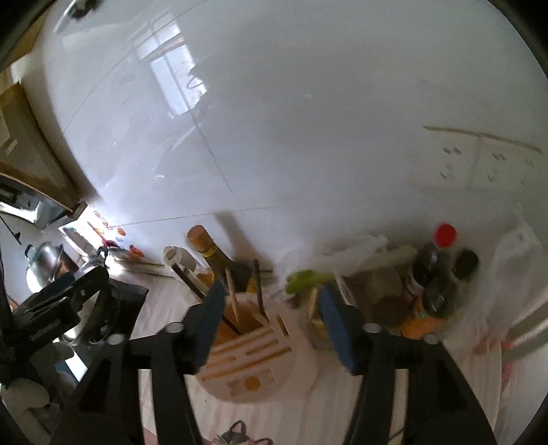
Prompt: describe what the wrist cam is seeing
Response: A cluttered kitchen corner with a pale container of upright utensils, some bottles and plastic bags against a shiny light wall, with dark gripper fingers at the bottom edge.

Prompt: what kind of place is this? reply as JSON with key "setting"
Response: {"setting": "kitchen counter"}

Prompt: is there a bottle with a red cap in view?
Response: Yes, there's a dark bottle with a red cap on the right.

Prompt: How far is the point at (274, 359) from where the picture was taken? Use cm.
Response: It's about 19.2 cm away.

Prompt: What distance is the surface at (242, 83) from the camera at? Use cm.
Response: It's about 16.6 cm away.

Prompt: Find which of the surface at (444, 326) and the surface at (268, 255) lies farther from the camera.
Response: Probably the surface at (268, 255).

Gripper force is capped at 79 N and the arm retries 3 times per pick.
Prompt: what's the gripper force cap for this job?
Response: The gripper force cap is 79 N.

